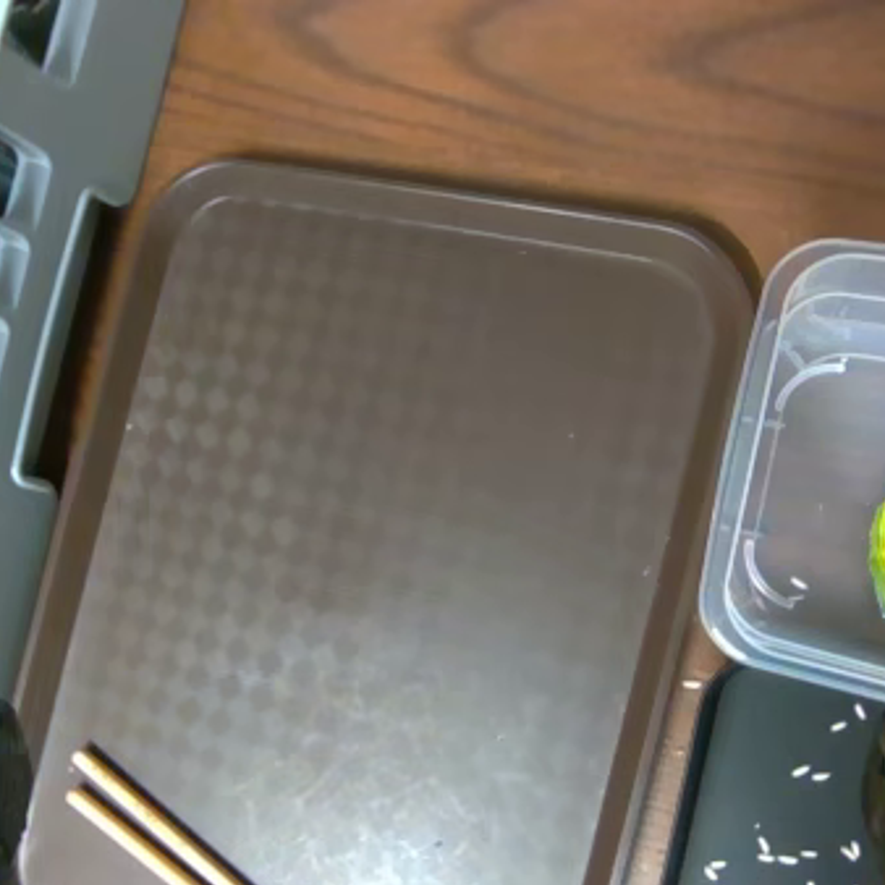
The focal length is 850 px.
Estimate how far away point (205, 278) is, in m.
0.432
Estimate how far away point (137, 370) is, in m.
0.438
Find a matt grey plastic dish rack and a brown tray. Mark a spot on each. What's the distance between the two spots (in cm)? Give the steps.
Matt grey plastic dish rack: pixel (66, 106), depth ~ 39.6 cm
Brown tray: pixel (375, 561), depth ~ 39.4 cm
Gap in the image plane ~ 25.8 cm
Depth gap = 39.6 - 39.4 = 0.2 cm
Distance = sqrt(gap in the image plane**2 + depth gap**2) = sqrt(25.8**2 + 0.2**2) = 25.8 cm
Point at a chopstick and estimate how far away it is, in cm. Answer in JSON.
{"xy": [208, 873], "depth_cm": 39.9}
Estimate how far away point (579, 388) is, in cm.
37.6
